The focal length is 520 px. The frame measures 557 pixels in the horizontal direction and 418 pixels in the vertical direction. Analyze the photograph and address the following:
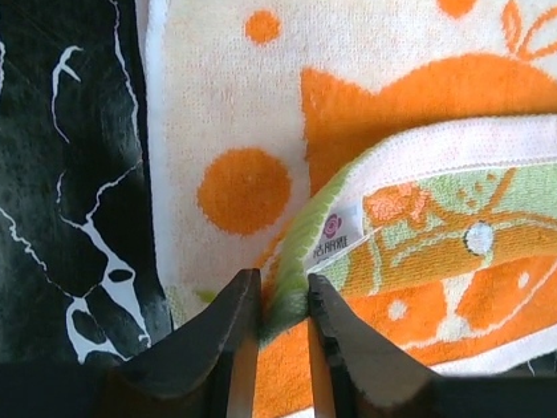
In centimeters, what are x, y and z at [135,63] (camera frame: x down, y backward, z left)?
(-4.4, -15.8, 4.3)

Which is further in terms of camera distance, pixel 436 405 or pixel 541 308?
pixel 541 308

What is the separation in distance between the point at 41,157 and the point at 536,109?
190 millimetres

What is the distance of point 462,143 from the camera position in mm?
195

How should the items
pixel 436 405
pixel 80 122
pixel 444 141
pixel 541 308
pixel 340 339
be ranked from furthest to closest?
pixel 541 308 → pixel 444 141 → pixel 80 122 → pixel 340 339 → pixel 436 405

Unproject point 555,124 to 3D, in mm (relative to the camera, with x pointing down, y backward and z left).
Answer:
(-35, -208, -113)

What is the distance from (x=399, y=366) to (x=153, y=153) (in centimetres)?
10.9

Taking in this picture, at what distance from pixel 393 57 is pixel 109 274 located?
122mm

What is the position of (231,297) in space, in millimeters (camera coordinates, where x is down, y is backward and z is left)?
(21, -120, 11)

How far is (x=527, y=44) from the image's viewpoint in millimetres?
206

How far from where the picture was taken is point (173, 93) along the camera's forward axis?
15.9 centimetres

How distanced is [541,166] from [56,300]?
19.3 cm

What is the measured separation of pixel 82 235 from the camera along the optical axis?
0.531 ft

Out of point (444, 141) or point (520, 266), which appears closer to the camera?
point (444, 141)

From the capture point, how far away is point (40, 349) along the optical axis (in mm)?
163

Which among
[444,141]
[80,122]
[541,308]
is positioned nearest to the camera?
[80,122]

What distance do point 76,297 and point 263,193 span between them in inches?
2.73

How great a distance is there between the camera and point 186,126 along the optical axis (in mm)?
163

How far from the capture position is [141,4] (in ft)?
0.505

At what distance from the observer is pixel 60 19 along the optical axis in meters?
0.148

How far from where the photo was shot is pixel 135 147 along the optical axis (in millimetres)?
163

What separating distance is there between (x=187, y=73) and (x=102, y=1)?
1.21 inches

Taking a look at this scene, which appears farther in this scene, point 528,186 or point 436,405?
point 528,186
